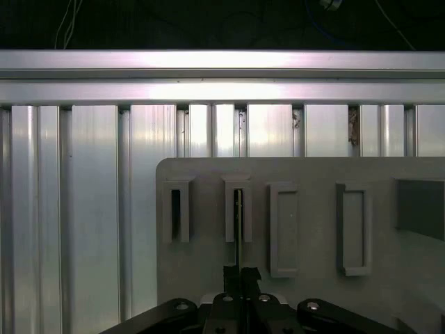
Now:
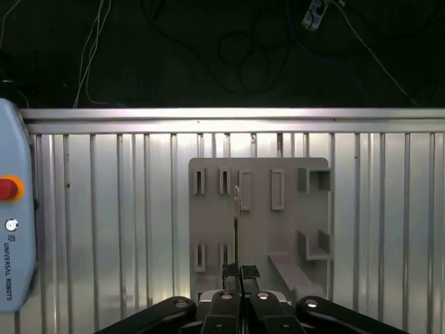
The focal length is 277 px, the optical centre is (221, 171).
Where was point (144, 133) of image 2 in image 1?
[64, 107]
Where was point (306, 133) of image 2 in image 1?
[408, 105]
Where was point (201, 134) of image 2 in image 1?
[185, 107]
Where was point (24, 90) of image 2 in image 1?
out of view
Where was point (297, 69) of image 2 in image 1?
hidden
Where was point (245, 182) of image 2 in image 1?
[285, 214]
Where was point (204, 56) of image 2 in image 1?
[202, 41]
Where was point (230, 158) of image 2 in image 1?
[248, 158]
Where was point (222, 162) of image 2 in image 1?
[231, 167]
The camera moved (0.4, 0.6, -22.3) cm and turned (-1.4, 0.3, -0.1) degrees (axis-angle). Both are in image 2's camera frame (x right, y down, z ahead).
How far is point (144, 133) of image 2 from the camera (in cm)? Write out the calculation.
In image 1: (64, 107)
Lens distortion: small
With the camera's turn undone = (64, 107) rotated by (1.4, -0.3, 0.1) degrees = (61, 99)
Parallax in x = 61 - 144 = -83 px
Pixels from centre = 61 - 221 = -160 px
Depth = (focal length × move right - pixels from centre × move ahead) / parallax = (277 × 0.4 - (-160) × (-22.3)) / (-83) = (110.8 - 3568) / (-83) = -3457.2 / (-83) = 41.7 cm
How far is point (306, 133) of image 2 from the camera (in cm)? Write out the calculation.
In image 1: (408, 105)
Lens distortion: small
With the camera's turn undone = (408, 105) rotated by (1.4, -0.3, 0.1) degrees = (407, 98)
Parallax in x = 407 - 306 = 101 px
Pixels from centre = 407 - 221 = 186 px
Depth = (focal length × move right - pixels from centre × move ahead) / parallax = (277 × 0.4 - 186 × (-22.3)) / 101 = (110.8 - (-4147.8)) / 101 = 4258.6 / 101 = 42.2 cm
